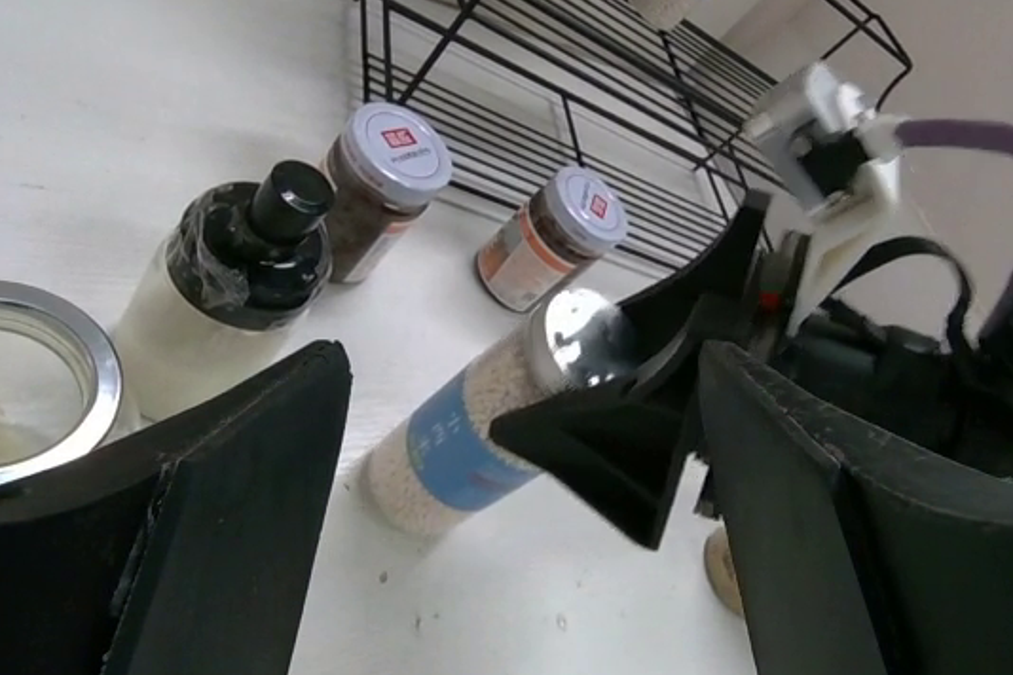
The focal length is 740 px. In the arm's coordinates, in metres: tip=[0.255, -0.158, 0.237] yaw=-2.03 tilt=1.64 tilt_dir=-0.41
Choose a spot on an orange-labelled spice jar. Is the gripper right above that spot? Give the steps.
Orange-labelled spice jar: at (551, 236)
Going straight down, the gripper lands at: (176, 655)
Gap right in the image ≈ 0.126 m
Gap up in the image ≈ 0.252 m
Image right, in the arm's axes = (cos(yaw), sin(yaw)) = (cos(-2.03), sin(-2.03)) = (-0.443, -0.896)
Image up, in the arm's axes = (-sin(yaw), cos(yaw)) = (0.896, -0.443)
Move = gap right * image right + gap up * image up = 0.126 * (-0.443, -0.896) + 0.252 * (0.896, -0.443) = (0.170, -0.225) m
Target = tip + move = (0.255, -0.158) + (0.170, -0.225) = (0.425, -0.383) m
Distance to move = sqrt(0.170^2 + (-0.225)^2) = 0.282 m
Lined up (within 0.02 m)? 0.282 >= 0.02, so no
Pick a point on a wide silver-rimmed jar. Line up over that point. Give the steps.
Wide silver-rimmed jar: at (16, 376)
Going straight down, the gripper lands at: (176, 655)
Gap right in the image ≈ -0.087 m
Gap up in the image ≈ 0.037 m
Image right, in the arm's axes = (cos(yaw), sin(yaw)) = (cos(-2.03), sin(-2.03)) = (-0.443, -0.896)
Image up, in the arm's axes = (-sin(yaw), cos(yaw)) = (0.896, -0.443)
Move = gap right * image right + gap up * image up = -0.087 * (-0.443, -0.896) + 0.037 * (0.896, -0.443) = (0.072, 0.062) m
Target = tip + move = (0.255, -0.158) + (0.072, 0.062) = (0.327, -0.096) m
Distance to move = sqrt(0.072^2 + 0.062^2) = 0.095 m
Lined up before moving (within 0.02 m)? 0.095 >= 0.02, so no
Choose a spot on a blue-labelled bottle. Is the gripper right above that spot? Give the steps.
Blue-labelled bottle: at (471, 437)
Going straight down, the gripper lands at: (176, 655)
Gap right in the image ≈ 0.067 m
Gap up in the image ≈ 0.073 m
Image right, in the arm's axes = (cos(yaw), sin(yaw)) = (cos(-2.03), sin(-2.03)) = (-0.443, -0.896)
Image up, in the arm's axes = (-sin(yaw), cos(yaw)) = (0.896, -0.443)
Move = gap right * image right + gap up * image up = 0.067 * (-0.443, -0.896) + 0.073 * (0.896, -0.443) = (0.036, -0.092) m
Target = tip + move = (0.255, -0.158) + (0.036, -0.092) = (0.291, -0.250) m
Distance to move = sqrt(0.036^2 + (-0.092)^2) = 0.099 m
Lined up (within 0.02 m)? 0.099 >= 0.02, so no
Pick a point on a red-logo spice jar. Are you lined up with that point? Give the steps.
Red-logo spice jar: at (386, 188)
Going straight down, the gripper lands at: (176, 655)
Gap right in the image ≈ 0.010 m
Gap up in the image ≈ 0.201 m
Image right, in the arm's axes = (cos(yaw), sin(yaw)) = (cos(-2.03), sin(-2.03)) = (-0.443, -0.896)
Image up, in the arm's axes = (-sin(yaw), cos(yaw)) = (0.896, -0.443)
Move = gap right * image right + gap up * image up = 0.010 * (-0.443, -0.896) + 0.201 * (0.896, -0.443) = (0.176, -0.098) m
Target = tip + move = (0.255, -0.158) + (0.176, -0.098) = (0.431, -0.256) m
Distance to move = sqrt(0.176^2 + (-0.098)^2) = 0.201 m
Lined up (within 0.02 m)? 0.201 >= 0.02, so no
